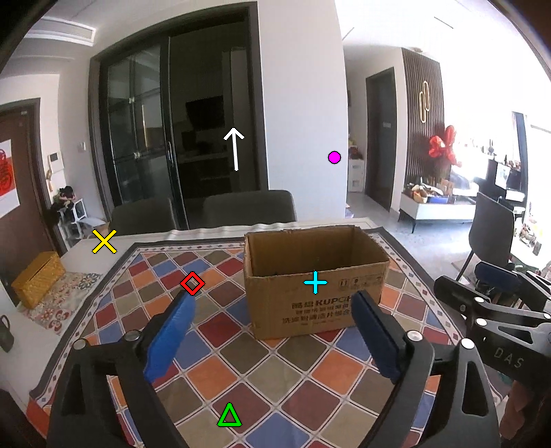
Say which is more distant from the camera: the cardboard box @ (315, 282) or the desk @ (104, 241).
Farther: the desk

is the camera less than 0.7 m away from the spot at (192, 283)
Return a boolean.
true

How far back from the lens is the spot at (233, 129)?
1.51 m or so.

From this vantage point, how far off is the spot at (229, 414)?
Approximately 0.22 m.

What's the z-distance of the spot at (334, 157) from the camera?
Looks like 1.41 m.

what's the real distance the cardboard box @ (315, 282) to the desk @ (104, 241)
I get 0.97 m.

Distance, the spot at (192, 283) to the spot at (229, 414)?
I get 0.34 m.

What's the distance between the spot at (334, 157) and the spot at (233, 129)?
Roughly 0.81 m.

